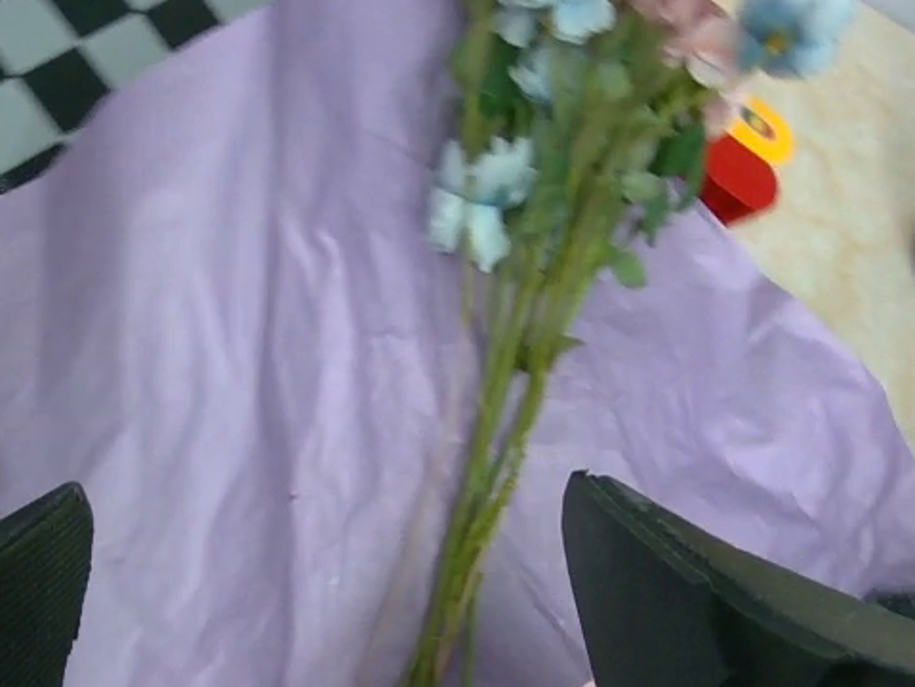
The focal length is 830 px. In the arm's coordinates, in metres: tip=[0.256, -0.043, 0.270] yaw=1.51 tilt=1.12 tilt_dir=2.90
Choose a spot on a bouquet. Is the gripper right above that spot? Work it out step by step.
Bouquet: at (607, 63)
Going straight down, the gripper lands at: (154, 538)
Gap right in the picture ≈ 0.207 m
Gap up in the picture ≈ 0.238 m
Picture right, in the arm's axes = (cos(yaw), sin(yaw)) = (cos(1.51), sin(1.51)) = (0.061, 0.998)
Picture up, in the arm's axes = (-sin(yaw), cos(yaw)) = (-0.998, 0.061)
Move = gap right * picture right + gap up * picture up = 0.207 * (0.061, 0.998) + 0.238 * (-0.998, 0.061) = (-0.225, 0.221) m
Goal = tip + move = (0.256, -0.043) + (-0.225, 0.221) = (0.031, 0.178) m
Distance to move = sqrt((-0.225)^2 + 0.221^2) = 0.315 m
Lined up (within 0.02 m)? 0.315 >= 0.02, so no
